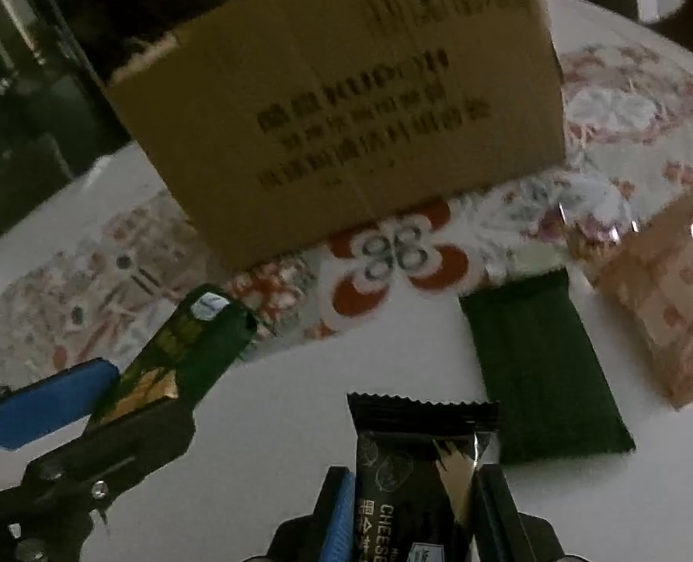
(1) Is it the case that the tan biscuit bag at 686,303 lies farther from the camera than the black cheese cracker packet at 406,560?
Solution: yes
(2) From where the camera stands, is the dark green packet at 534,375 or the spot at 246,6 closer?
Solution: the dark green packet at 534,375
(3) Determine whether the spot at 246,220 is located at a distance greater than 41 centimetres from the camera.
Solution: no
